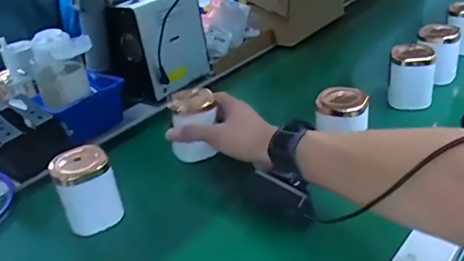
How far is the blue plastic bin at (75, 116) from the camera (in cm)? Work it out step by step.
Edge pixels: (53, 114), (123, 79)
Real span: about 10.9 cm
Span in the image = sqrt((123 - 53)^2 + (114 - 79)^2) = 78 px
Focal length: about 470 px
Distance = focal length * real span / span in the image = 470 * 10.9 / 78 = 65.7 cm
